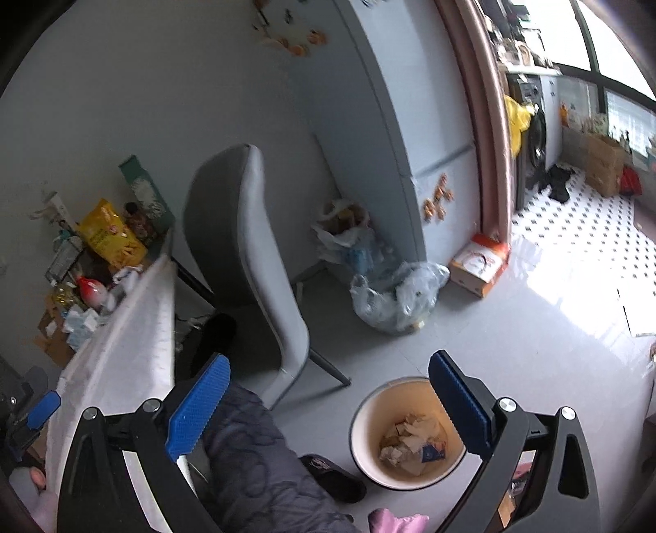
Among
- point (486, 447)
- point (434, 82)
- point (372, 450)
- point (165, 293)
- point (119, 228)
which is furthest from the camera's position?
point (119, 228)

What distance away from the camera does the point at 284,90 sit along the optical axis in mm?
834

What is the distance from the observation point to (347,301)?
4.012 ft

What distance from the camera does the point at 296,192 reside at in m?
1.119

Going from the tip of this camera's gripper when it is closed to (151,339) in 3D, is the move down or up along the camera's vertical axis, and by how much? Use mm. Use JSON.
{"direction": "down", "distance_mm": 65}

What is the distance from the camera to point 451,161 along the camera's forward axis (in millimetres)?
764

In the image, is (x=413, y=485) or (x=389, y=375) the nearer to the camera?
(x=413, y=485)

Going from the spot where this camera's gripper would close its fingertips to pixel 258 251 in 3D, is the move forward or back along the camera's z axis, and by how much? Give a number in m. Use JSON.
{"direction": "forward", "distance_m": 0.302}

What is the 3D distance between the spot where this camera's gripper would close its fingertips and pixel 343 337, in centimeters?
98.6

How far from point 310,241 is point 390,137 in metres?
0.721

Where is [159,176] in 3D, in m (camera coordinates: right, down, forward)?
(-0.688, -0.430, 0.794)

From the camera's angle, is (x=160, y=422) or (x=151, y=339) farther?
(x=151, y=339)

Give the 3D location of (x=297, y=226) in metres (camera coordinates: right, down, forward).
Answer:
(-0.150, -0.268, 1.219)

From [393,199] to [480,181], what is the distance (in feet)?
1.496

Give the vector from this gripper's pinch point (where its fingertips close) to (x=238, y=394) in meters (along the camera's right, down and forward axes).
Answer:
(-0.185, 0.195, 0.328)

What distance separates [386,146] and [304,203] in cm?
55.4

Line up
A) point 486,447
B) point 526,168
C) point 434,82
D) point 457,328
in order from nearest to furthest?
1. point 486,447
2. point 434,82
3. point 457,328
4. point 526,168

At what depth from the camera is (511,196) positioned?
85.2 centimetres

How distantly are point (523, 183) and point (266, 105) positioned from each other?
4.677 ft

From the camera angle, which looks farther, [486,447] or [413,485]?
[413,485]

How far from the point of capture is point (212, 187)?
584 millimetres

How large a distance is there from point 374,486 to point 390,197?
3.341 ft

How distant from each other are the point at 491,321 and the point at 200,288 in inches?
49.83

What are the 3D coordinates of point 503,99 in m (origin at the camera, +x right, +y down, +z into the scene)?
(0.661, -0.685, 0.584)

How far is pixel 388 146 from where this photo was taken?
2.293ft

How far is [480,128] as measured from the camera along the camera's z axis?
71.7 cm

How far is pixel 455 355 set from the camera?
2.767 ft
